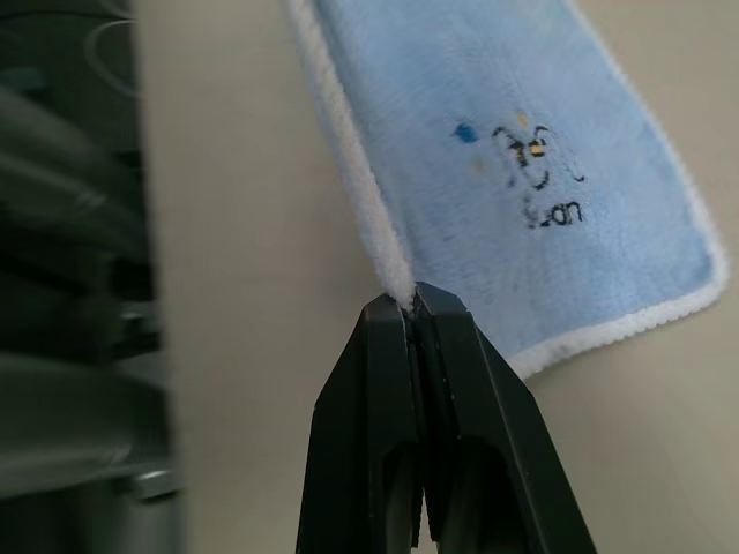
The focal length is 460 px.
**Does the camera see the point at (554, 209) at a greater distance than the point at (715, 216)? Write 1 for yes and 0 for no.**
0

**What is the Euclidean distance between the point at (161, 254) and the point at (521, 146)? Use centimeters.**
around 14.0 cm

**What's the depth to the point at (567, 161)? Use centimeters.**
around 17.8 cm

**Along the viewing direction, how far away is the point at (521, 146)? Use centimeters.**
around 17.1 cm

**how far the point at (715, 216) from the point at (555, 202)
Use centimeters.**
around 9.0 cm

**Work out how far the point at (555, 202) is from the camera's viewpoint. Use centimeters.**
around 16.9 cm

